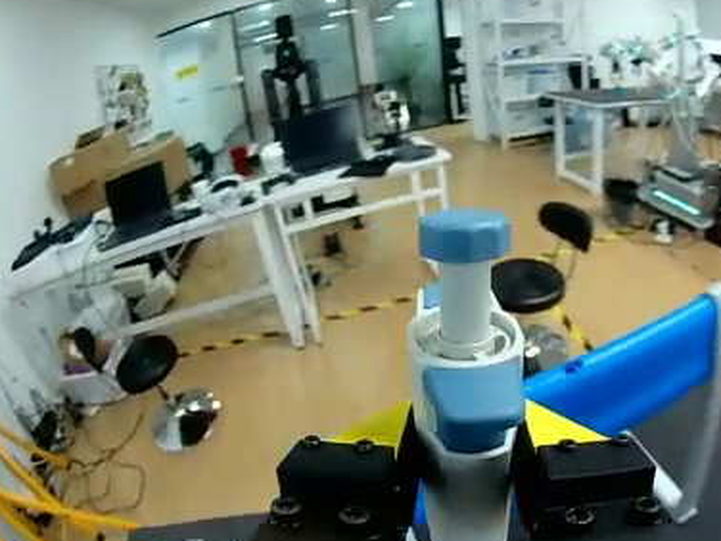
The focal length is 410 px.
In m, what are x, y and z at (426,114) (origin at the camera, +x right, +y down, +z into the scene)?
(0.896, -2.283, 5.596)

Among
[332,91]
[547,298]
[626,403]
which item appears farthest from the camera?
[332,91]

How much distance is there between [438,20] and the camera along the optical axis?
16.102 ft

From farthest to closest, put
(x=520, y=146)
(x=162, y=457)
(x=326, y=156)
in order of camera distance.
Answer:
(x=520, y=146)
(x=326, y=156)
(x=162, y=457)

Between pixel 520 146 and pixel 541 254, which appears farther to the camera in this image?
pixel 520 146

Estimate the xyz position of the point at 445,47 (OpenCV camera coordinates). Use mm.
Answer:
(1051, -3131, 5008)

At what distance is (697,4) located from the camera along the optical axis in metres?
3.395

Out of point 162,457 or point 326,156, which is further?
point 326,156

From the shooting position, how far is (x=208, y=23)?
4.558 meters

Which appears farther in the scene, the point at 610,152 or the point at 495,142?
the point at 495,142

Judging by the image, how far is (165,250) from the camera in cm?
289.6

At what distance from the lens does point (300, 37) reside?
16.011 ft

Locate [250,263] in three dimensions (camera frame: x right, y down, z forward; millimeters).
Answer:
(-826, -43, 2960)

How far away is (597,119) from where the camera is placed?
2.424 metres

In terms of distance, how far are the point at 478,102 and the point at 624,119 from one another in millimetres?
2033

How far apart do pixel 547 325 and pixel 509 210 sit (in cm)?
134.5

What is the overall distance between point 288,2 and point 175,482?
17.848 feet

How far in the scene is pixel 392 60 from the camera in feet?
17.037

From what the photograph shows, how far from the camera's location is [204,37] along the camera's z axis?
182.94 inches

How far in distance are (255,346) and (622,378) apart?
6.598 ft

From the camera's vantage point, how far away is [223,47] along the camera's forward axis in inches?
187.37

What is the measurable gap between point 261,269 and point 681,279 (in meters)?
2.636

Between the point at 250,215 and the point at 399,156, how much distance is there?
2.250ft
